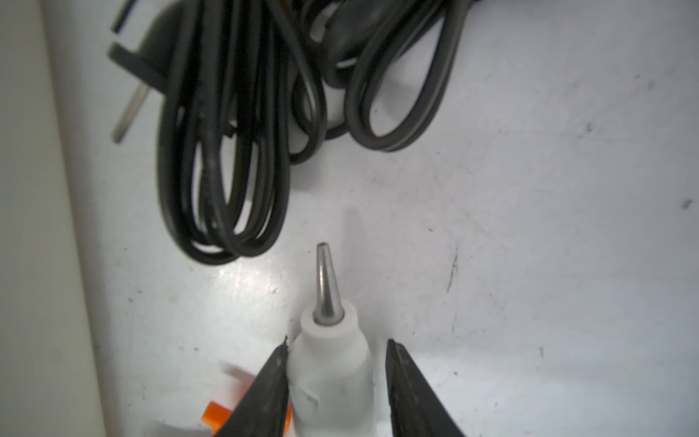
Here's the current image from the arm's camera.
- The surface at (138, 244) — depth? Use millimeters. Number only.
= 87
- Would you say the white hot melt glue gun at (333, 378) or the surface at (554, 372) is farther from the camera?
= surface at (554, 372)
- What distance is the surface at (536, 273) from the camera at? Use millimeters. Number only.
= 90
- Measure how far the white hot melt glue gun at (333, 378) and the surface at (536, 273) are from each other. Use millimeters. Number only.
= 81
